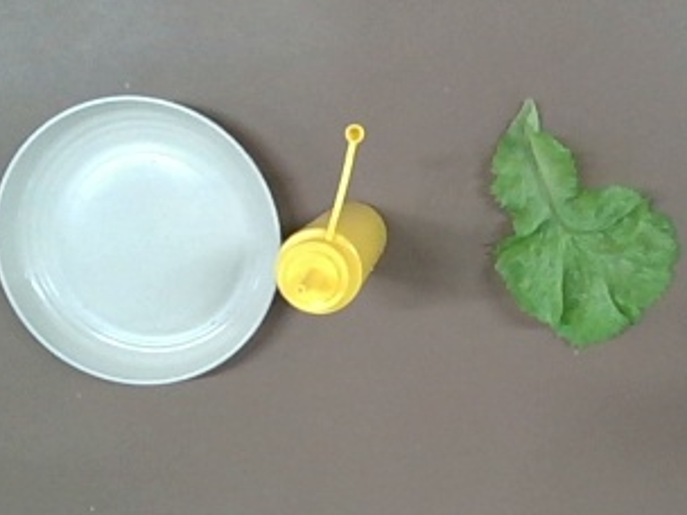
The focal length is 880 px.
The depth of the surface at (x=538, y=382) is 0.616 m.
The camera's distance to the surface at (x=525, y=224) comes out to 0.590 m.
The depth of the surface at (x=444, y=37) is 0.583 m.
